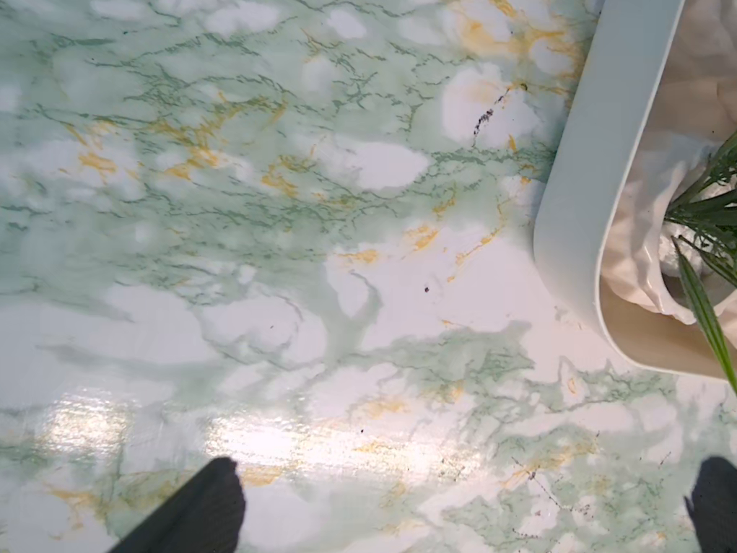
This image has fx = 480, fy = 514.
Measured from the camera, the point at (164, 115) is 22.3 centimeters away.
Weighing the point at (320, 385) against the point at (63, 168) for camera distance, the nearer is the point at (63, 168).
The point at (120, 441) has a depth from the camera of 25.9 centimeters.
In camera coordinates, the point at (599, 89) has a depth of 22.5 centimeters.
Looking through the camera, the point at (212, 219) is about 23.9 centimeters away.
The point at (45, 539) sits 26.3 centimeters from the camera.
